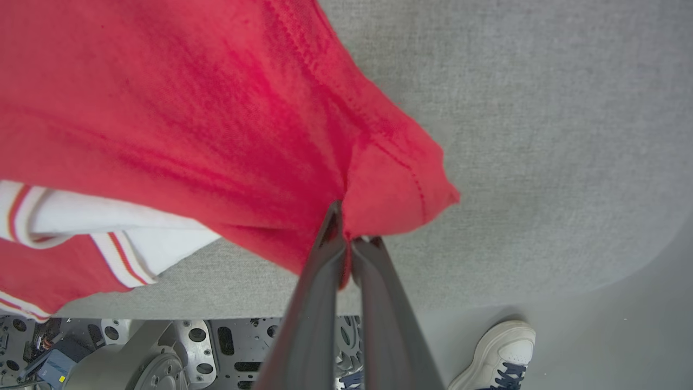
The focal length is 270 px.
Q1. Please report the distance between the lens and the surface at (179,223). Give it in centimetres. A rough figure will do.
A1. 13

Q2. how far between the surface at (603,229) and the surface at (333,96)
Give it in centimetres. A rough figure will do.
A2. 18

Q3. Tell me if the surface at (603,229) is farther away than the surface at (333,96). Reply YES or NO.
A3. YES

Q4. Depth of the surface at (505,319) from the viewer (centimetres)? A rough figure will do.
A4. 54

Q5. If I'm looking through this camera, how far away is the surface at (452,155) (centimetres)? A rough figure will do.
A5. 13

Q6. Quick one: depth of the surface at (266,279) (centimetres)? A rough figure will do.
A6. 16

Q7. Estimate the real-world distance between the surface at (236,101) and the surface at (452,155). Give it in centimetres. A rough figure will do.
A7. 10

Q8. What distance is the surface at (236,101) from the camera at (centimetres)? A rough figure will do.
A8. 12

